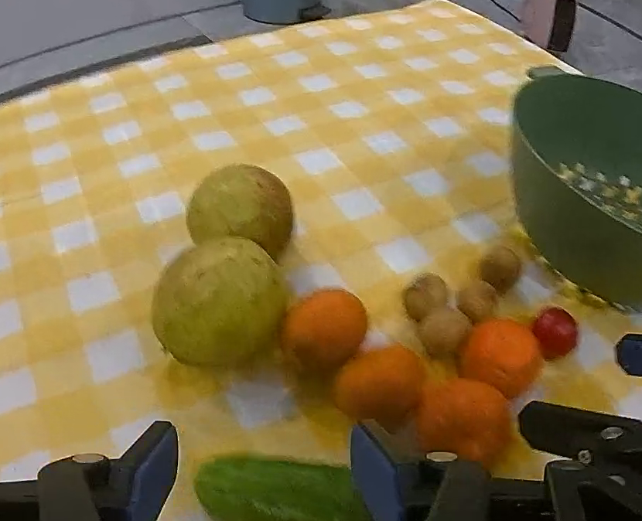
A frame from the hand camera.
**Question:** Estimate the true distance between the spot at column 295, row 90 and the spot at column 502, row 311.
**Answer:** 29 centimetres.

**Question:** Range to the spot at column 426, row 496?
**Answer:** 10 centimetres.

**Question:** What's the depth to the spot at column 295, row 90?
**Answer:** 53 centimetres.

**Question:** From this vantage point, how far off is the spot at column 571, row 274?
**Answer:** 32 centimetres.

**Question:** What is the distance between the camera and the spot at column 145, row 263?
**Answer:** 36 centimetres.

**Question:** In this picture, how far from the camera is the spot at column 550, row 42?
**Answer:** 153 centimetres.

**Question:** Range to the spot at column 502, row 311?
**Answer:** 35 centimetres.

**Question:** how far the spot at column 101, row 25 from the spot at column 571, row 274
**Answer:** 161 centimetres.

